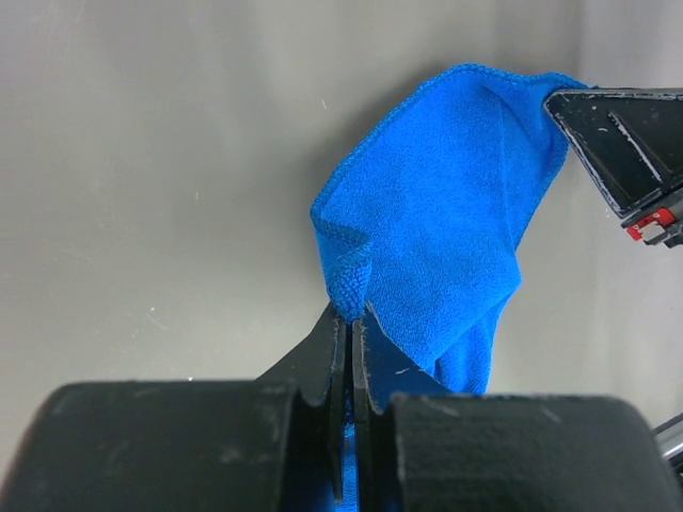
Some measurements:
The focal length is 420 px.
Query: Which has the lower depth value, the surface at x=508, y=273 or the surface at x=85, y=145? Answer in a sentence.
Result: Depth-wise, of the surface at x=508, y=273 and the surface at x=85, y=145, the nearer is the surface at x=85, y=145.
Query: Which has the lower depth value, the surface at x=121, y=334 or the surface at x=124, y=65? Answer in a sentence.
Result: Depth-wise, of the surface at x=121, y=334 and the surface at x=124, y=65, the nearer is the surface at x=124, y=65.
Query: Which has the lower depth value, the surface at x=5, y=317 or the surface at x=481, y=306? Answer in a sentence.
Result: Depth-wise, of the surface at x=5, y=317 and the surface at x=481, y=306, the nearer is the surface at x=5, y=317.
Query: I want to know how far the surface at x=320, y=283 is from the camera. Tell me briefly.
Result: The camera depth at the surface at x=320, y=283 is 9.5 in.
